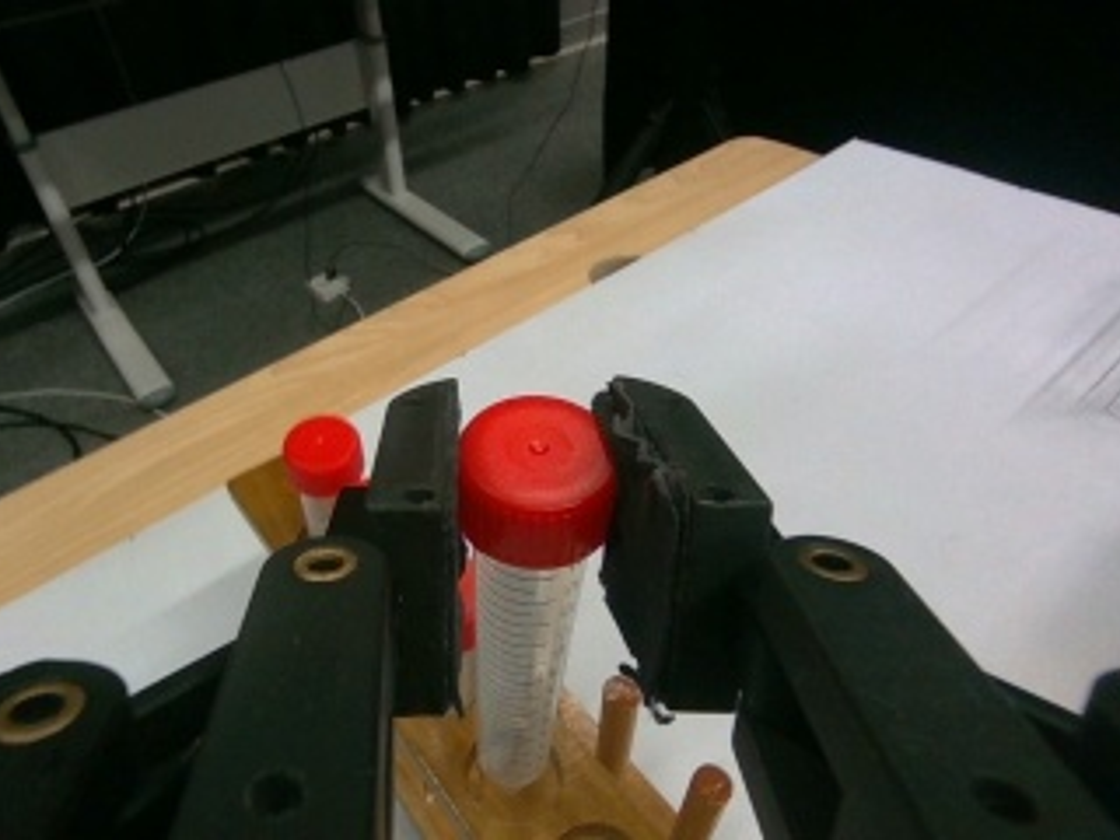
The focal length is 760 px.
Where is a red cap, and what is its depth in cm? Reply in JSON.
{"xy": [537, 498], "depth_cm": 8.0}
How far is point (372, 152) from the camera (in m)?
2.160
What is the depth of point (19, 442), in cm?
138.1
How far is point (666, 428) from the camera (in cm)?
8.4
